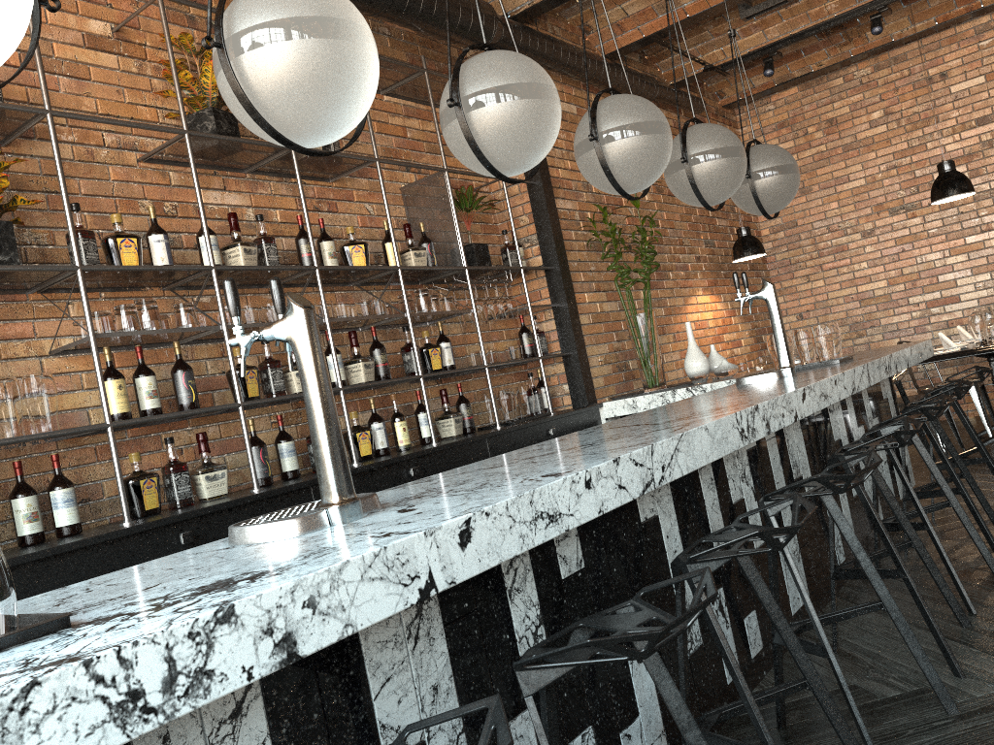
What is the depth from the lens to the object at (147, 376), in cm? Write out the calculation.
Opposite edges: (137, 344), (151, 415)
Real span parallel to the image plane ≈ 28.7 cm
Span in pixels = √((151 − 137)² + (415 − 344)²) = 72 px
Focal length ≈ 860 px
Depth = focal length × real span ÷ span in pixels = 860 × 28.7 ÷ 72 = 342.8 cm
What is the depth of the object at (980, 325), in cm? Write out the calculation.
Opposite edges: (984, 309), (983, 345)
Real span parallel to the image plane ≈ 24.1 cm
Span in pixels = √((984 − 983)² + (345 − 309)²) = 36 px
Depth = focal length × real span ÷ span in pixels = 860 × 24.1 ÷ 36 = 575.7 cm
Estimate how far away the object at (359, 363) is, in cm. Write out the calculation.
Opposite edges: (353, 330), (361, 384)
Real span parallel to the image plane ≈ 26.9 cm
Span in pixels = √((361 − 353)² + (384 − 330)²) = 55 px
Depth = focal length × real span ÷ span in pixels = 860 × 26.9 ÷ 55 = 420.6 cm
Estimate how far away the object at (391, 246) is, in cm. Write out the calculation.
Opposite edges: (386, 220), (396, 266)
Real span parallel to the image plane ≈ 25.7 cm
Span in pixels = √((396 − 386)² + (266 − 220)²) = 47 px
Depth = focal length × real span ÷ span in pixels = 860 × 25.7 ÷ 47 = 470.3 cm
